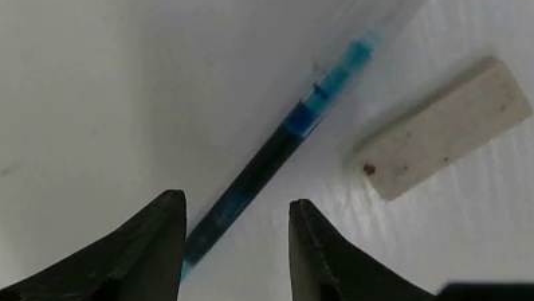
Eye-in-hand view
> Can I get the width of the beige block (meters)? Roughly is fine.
Around 0.02 metres.
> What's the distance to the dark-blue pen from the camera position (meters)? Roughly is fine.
Around 0.18 metres.
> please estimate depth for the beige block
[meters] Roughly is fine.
Around 0.17 metres.
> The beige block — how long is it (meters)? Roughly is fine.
Around 0.06 metres.
